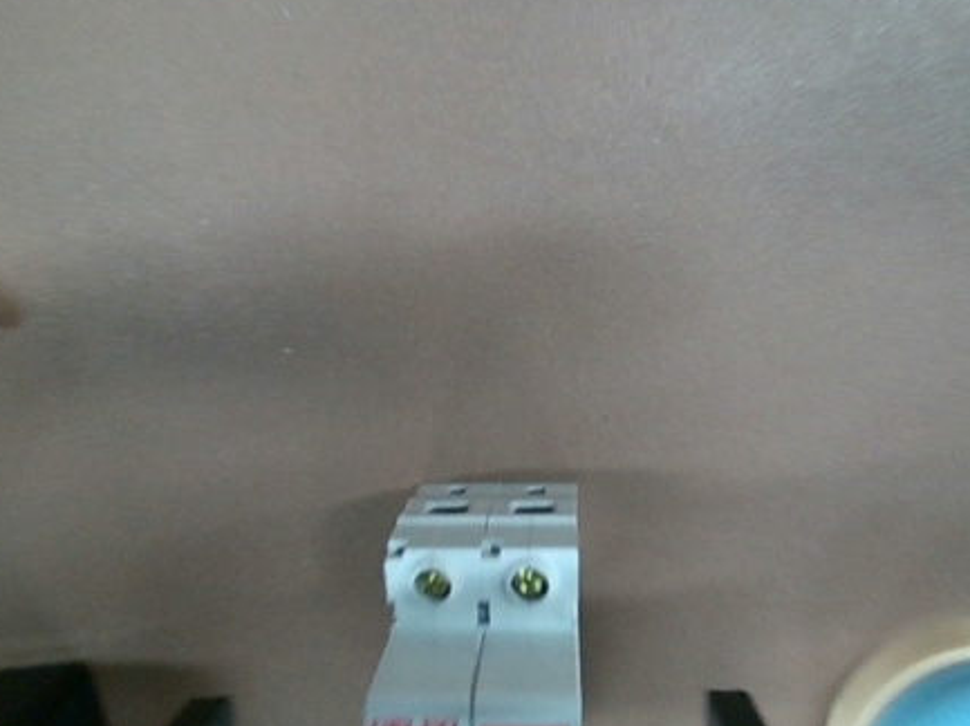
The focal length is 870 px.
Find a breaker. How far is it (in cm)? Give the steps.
Position in the image: (478, 724)
Opposite edges: (366, 706), (581, 706)
Size in pixels = 581 - 366 = 215 px
Real size ≈ 3.5 cm
Distance = focal length * real size / size in pixels = 870 * 3.5 / 215 = 14.2 cm
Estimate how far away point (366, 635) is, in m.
0.210
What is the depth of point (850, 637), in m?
0.204
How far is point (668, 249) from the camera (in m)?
0.184
